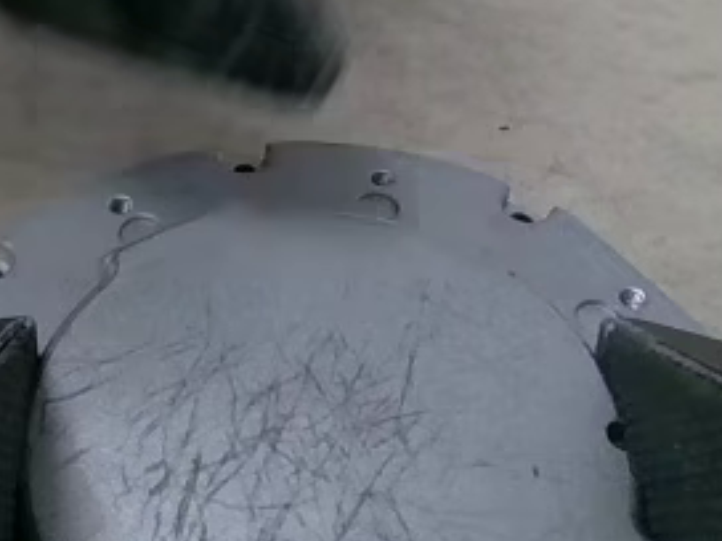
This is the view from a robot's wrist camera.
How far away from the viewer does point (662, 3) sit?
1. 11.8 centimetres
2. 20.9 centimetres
2.
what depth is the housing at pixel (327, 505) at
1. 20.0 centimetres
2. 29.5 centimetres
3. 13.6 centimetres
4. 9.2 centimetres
4.
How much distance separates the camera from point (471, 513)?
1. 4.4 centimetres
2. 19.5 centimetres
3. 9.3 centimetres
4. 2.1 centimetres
3.
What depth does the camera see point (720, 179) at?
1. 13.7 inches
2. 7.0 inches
2.
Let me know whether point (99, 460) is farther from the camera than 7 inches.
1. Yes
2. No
2.
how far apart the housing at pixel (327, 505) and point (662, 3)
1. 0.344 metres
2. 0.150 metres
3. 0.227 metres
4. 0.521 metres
2.
